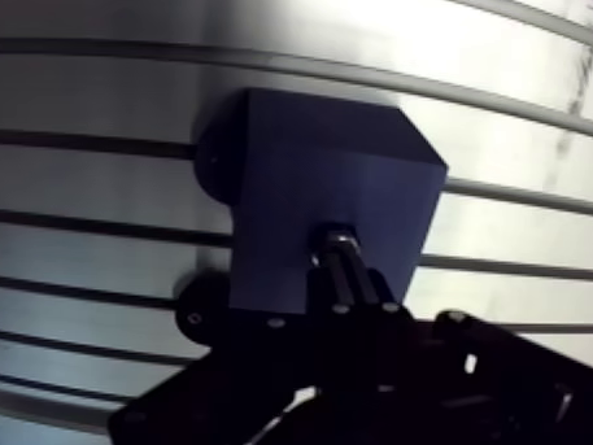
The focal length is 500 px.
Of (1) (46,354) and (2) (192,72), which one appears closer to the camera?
(2) (192,72)

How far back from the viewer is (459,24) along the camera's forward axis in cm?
21.7

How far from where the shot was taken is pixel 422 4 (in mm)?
212

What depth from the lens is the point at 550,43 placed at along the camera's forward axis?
0.224 meters

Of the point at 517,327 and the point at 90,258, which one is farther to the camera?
the point at 517,327

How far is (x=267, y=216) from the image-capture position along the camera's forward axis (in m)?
0.183

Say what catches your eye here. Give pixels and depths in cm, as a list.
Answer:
- blue block [291, 171]: 17.5 cm

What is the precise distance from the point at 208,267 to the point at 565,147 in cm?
21.8

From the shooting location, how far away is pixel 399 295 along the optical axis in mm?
208

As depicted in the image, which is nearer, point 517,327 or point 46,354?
point 46,354

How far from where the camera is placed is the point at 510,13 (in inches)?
8.69

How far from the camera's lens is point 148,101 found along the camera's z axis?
22.6 centimetres

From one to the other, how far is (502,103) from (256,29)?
134 millimetres

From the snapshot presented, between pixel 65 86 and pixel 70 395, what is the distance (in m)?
0.236

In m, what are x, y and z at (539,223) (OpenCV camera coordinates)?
(0.150, 0.001, 0.281)

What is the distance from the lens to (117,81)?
0.219m

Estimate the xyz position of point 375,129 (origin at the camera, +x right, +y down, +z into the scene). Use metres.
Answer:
(0.033, -0.038, 0.202)

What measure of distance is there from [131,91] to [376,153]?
0.122m
